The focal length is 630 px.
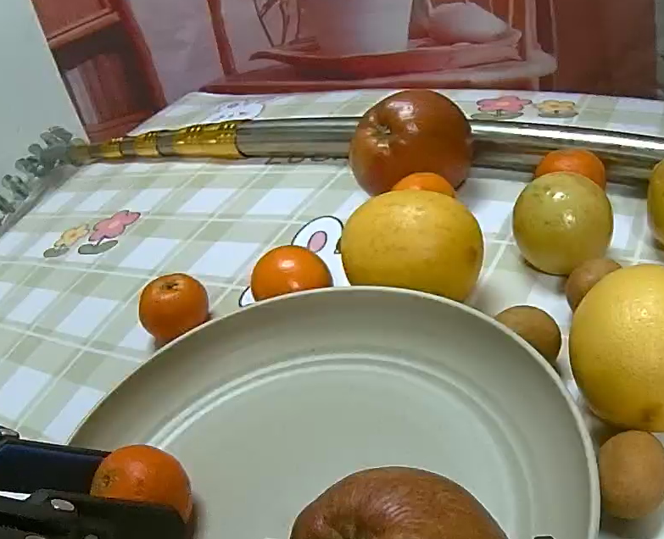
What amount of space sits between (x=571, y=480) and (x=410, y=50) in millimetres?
632

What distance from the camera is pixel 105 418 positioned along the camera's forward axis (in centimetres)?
24.6

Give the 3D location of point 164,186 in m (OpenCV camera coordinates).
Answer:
(-0.133, -0.069, 0.492)

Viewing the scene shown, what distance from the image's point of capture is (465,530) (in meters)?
0.114

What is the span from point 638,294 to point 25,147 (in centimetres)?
141.2

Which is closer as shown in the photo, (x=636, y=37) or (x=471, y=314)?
(x=471, y=314)

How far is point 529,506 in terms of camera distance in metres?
0.176

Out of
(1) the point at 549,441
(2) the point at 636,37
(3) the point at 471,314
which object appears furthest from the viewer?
(2) the point at 636,37

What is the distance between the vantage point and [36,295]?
413 mm

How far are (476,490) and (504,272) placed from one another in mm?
129

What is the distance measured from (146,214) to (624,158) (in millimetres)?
324

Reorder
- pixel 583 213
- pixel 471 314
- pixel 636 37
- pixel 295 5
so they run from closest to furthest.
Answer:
pixel 471 314 → pixel 583 213 → pixel 636 37 → pixel 295 5

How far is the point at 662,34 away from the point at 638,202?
377 millimetres

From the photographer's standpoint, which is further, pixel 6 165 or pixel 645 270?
pixel 6 165

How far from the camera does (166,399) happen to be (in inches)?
10.18

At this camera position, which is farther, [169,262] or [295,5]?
[295,5]

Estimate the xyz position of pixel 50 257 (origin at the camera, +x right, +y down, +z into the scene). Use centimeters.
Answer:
(-21.5, -1.8, 45.5)

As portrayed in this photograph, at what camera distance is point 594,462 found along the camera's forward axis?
163 mm

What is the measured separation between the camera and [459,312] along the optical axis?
23.4cm

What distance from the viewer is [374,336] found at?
25.5cm

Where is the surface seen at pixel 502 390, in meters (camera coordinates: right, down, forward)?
(0.059, 0.041, 0.211)

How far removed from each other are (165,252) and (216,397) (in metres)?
0.166

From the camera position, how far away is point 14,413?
311 millimetres
